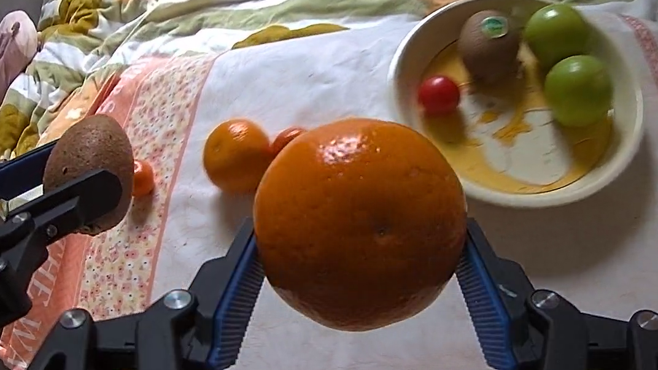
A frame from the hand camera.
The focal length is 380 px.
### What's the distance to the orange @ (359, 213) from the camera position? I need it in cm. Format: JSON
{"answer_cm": 8.1}

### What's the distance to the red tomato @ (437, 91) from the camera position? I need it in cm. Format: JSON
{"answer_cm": 26.8}

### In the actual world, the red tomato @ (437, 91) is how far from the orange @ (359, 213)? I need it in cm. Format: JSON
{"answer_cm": 20.1}

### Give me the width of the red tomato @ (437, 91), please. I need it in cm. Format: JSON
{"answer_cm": 3.1}

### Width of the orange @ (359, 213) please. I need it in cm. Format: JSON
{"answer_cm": 5.5}

